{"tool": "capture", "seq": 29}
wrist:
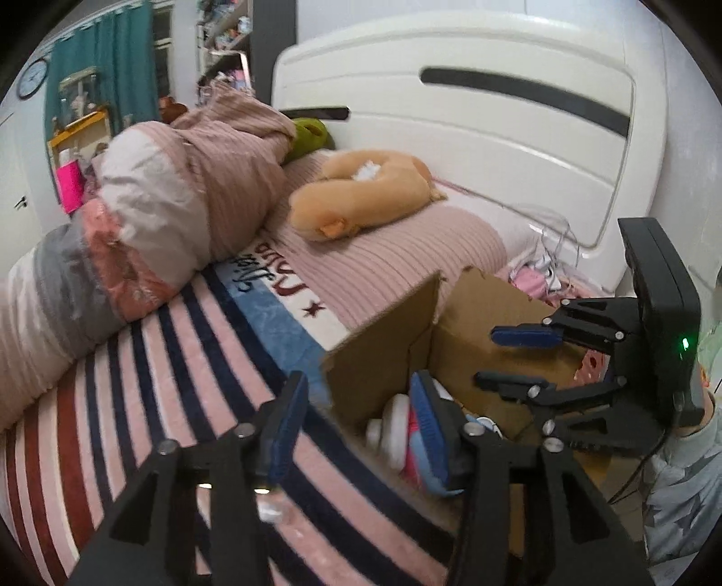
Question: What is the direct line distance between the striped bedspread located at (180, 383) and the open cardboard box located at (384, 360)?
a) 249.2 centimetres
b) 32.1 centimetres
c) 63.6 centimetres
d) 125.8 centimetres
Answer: b) 32.1 centimetres

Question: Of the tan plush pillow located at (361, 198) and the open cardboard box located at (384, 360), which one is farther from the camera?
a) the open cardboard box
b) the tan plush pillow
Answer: b) the tan plush pillow

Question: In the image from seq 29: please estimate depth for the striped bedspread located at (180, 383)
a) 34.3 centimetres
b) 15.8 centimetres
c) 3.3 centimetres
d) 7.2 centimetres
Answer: a) 34.3 centimetres

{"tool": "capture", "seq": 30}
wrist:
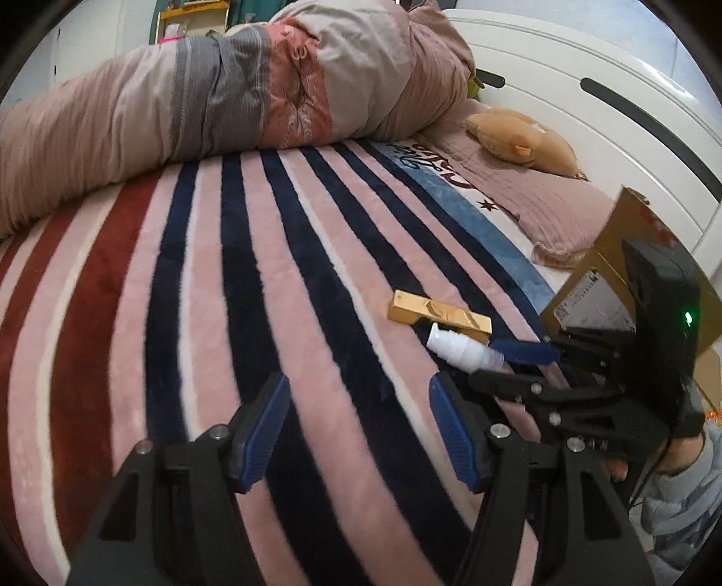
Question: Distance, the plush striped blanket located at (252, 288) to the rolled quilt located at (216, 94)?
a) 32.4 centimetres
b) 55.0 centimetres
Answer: a) 32.4 centimetres

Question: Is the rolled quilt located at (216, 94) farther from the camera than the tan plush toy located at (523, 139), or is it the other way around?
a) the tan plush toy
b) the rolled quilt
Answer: a) the tan plush toy

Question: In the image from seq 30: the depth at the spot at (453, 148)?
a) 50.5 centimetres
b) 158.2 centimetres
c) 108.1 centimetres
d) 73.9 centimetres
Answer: a) 50.5 centimetres

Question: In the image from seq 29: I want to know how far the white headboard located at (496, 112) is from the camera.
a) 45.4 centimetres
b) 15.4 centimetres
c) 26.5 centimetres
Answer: a) 45.4 centimetres

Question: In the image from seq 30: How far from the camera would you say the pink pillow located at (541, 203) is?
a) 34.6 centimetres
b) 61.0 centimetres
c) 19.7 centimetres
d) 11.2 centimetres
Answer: a) 34.6 centimetres

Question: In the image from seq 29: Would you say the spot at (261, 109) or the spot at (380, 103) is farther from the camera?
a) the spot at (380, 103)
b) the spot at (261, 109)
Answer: a) the spot at (380, 103)

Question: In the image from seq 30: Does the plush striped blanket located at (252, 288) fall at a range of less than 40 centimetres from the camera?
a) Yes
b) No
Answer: a) Yes

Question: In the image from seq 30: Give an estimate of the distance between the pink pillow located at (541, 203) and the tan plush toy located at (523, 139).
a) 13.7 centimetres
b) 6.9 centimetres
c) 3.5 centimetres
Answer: a) 13.7 centimetres

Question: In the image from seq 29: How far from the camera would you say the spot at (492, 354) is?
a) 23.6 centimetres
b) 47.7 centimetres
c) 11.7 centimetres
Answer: a) 23.6 centimetres

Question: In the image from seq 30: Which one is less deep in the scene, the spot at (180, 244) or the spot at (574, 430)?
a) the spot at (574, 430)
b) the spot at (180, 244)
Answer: a) the spot at (574, 430)

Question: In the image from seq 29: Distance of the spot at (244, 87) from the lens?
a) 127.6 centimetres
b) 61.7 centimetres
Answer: a) 127.6 centimetres

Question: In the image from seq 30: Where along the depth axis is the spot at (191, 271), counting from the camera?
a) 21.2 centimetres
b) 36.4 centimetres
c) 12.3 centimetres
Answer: a) 21.2 centimetres

